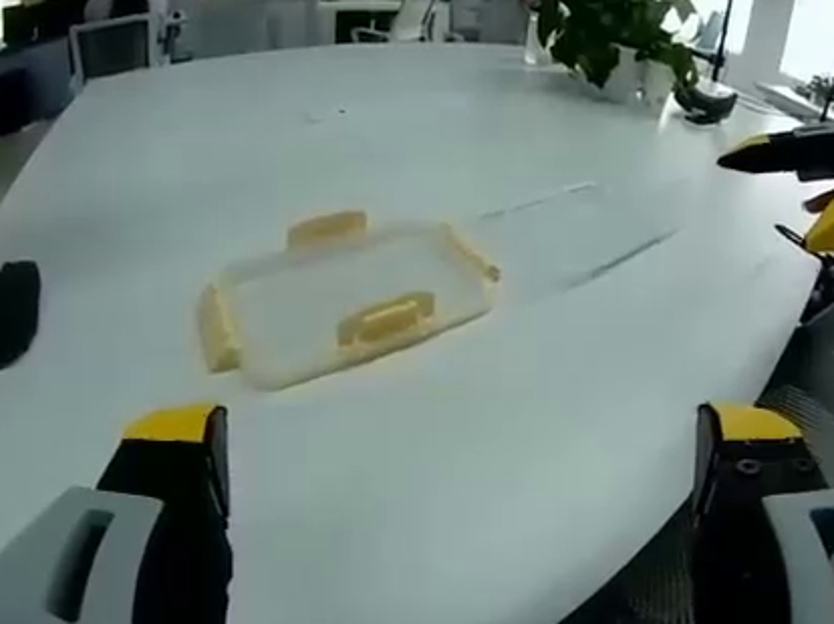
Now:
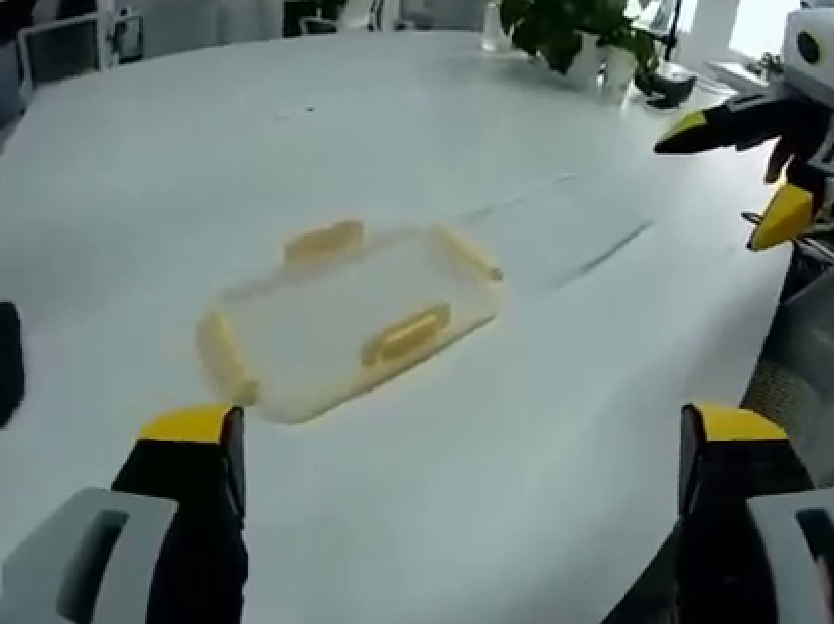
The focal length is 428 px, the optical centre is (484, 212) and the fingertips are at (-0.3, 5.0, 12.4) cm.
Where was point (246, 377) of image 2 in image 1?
[231, 344]
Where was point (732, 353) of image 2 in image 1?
[741, 367]
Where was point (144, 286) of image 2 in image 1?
[156, 260]
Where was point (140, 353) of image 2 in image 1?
[142, 317]
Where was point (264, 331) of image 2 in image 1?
[260, 307]
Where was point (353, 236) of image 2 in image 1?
[355, 226]
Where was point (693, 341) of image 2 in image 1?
[707, 350]
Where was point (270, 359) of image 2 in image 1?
[259, 332]
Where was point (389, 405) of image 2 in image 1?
[371, 384]
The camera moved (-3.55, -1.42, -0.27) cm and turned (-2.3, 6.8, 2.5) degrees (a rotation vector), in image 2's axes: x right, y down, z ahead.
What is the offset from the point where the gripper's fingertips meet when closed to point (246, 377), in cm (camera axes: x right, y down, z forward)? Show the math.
Same point in image 1: (231, 344)
Lens distortion: large, but it mostly cancels out here
Without the rotation = (231, 344) rotated by (2.3, -6.8, -2.5) degrees = (167, 348)
Parallax in x = 167 − 246 = -79 px
Pixels from centre = 167 − 484 = -317 px
Depth = (focal length × move right − pixels from centre × move ahead) / parallax = (428 × (-3.55) − (-317) × (-0.27)) / (-79) = (-1519.4 − 85.59) / (-79) = -1604.99 / (-79) = 20.3 cm
Right of the camera ≈ -13.5 cm
Down from the camera ≈ 9.4 cm
Offset = (right, down, depth) − fingertips = (-13.5, 9.4, 20.3) − (-0.3, 5.0, 12.4) = (-13.2, 4.4, 7.9) cm
Between the fingers? no
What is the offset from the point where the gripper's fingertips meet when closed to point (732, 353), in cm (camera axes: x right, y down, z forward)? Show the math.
Same point in image 1: (741, 367)
Lens distortion: large, but it mostly cancels out here
Without the rotation = (741, 367) rotated by (2.3, -6.8, -2.5) degrees = (679, 330)
Parallax in x = 679 − 732 = -53 px
Pixels from centre = 679 − 484 = 195 px
Depth = (focal length × move right − pixels from centre × move ahead) / parallax = (428 × (-3.55) − 195 × (-0.27)) / (-53) = (-1519.4 − (-52.65)) / (-53) = -1466.75 / (-53) = 27.7 cm
Right of the camera ≈ 19.2 cm
Down from the camera ≈ 10.8 cm
Offset = (right, down, depth) − fingertips = (19.2, 10.8, 27.7) − (-0.3, 5.0, 12.4) = (19.5, 5.8, 15.3) cm
Between the fingers? no
